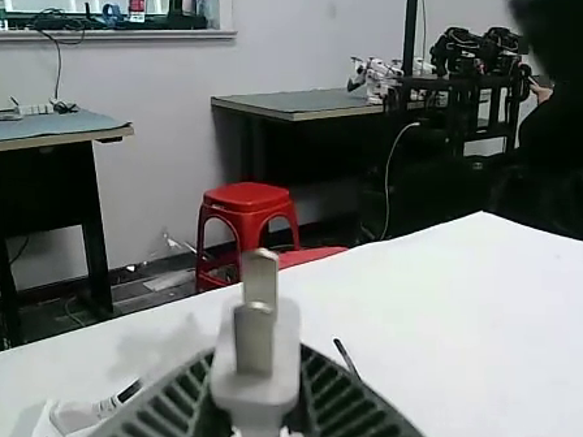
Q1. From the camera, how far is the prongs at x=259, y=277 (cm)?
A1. 10.4

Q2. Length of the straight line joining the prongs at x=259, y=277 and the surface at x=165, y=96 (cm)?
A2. 234.3

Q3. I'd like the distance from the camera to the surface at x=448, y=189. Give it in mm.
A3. 1962

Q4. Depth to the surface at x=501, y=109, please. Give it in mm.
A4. 2196

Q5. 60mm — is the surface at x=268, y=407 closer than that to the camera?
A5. No

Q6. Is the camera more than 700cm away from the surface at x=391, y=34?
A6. No

